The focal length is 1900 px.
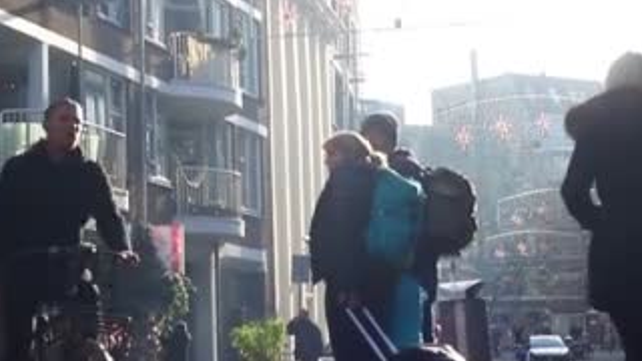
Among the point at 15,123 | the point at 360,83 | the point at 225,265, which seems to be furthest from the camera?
the point at 360,83

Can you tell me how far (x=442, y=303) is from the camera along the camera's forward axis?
14216mm

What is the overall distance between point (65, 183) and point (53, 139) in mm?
213

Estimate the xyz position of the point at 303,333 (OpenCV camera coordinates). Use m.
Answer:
(-0.31, 2.80, 34.76)

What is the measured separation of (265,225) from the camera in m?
51.9

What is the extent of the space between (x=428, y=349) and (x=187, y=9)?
3610 cm

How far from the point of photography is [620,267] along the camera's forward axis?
842 cm

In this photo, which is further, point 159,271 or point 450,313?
point 159,271

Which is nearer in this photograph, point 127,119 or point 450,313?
point 450,313

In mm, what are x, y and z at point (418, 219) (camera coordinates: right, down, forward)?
(511, 206, 9993)

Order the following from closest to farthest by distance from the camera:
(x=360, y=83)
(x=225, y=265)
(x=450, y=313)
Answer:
(x=450, y=313) → (x=225, y=265) → (x=360, y=83)

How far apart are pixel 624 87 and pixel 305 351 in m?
26.7

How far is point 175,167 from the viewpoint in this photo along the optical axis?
141 feet

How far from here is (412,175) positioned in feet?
37.1

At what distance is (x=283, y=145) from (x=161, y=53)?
47.4ft

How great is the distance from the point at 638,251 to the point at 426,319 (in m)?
3.27

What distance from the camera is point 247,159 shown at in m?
49.6

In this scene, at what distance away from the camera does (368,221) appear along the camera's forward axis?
32.3 feet

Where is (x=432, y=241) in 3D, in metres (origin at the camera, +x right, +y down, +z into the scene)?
(0.64, 0.35, 10.96)

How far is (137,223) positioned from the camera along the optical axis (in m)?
38.9

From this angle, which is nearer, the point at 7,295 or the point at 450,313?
the point at 7,295

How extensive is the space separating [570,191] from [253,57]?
42740 mm

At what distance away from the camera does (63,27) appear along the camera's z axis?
35.1m
